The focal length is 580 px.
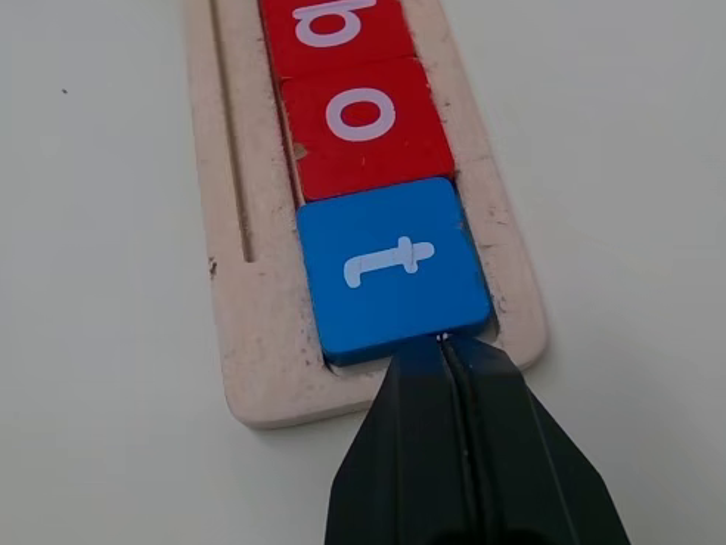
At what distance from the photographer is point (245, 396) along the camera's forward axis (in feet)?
0.358

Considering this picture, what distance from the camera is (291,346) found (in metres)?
0.111

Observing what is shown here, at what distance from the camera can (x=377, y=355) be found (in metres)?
0.107

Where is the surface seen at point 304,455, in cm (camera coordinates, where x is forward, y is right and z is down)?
(10.9, -1.1, 3.5)

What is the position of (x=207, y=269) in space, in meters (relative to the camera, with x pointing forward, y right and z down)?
(0.125, -0.033, -0.001)

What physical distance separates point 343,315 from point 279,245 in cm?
2.3

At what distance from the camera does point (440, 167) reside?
0.122m

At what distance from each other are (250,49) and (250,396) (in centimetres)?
8.6

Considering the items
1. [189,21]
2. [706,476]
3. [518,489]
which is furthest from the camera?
[189,21]

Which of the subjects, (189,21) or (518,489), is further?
(189,21)

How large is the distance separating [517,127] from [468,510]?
0.101m

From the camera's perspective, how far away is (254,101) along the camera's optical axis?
138mm

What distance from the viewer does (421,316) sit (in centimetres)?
10.6

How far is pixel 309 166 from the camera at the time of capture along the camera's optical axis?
124 mm

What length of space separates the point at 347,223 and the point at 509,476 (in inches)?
2.60

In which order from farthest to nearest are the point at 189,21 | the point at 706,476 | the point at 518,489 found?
1. the point at 189,21
2. the point at 706,476
3. the point at 518,489

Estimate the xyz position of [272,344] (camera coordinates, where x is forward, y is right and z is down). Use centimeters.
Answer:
(11.2, -1.7, 1.4)

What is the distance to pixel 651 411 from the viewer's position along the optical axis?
10.9 centimetres

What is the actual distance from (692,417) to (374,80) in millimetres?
98

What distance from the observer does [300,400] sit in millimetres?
107

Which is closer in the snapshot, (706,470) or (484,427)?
(484,427)
